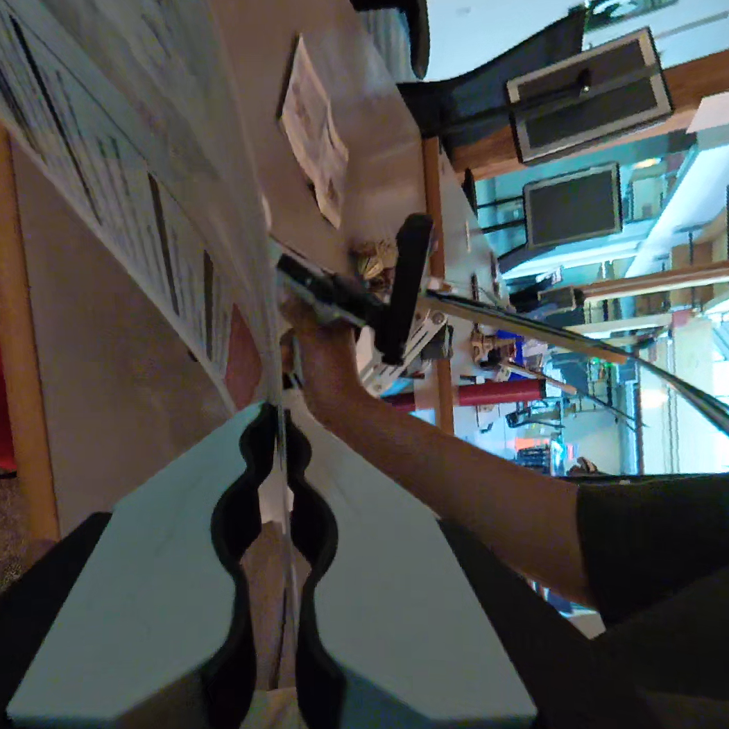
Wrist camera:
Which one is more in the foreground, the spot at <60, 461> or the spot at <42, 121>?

Should be the spot at <42, 121>.

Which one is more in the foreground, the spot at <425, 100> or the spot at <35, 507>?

Should be the spot at <35, 507>.

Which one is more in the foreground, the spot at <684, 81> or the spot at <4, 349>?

Should be the spot at <4, 349>.

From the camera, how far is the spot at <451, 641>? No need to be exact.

The spot at <451, 641> sits about 0.07 meters away.

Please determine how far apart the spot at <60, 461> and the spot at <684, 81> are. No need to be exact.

2.73 meters

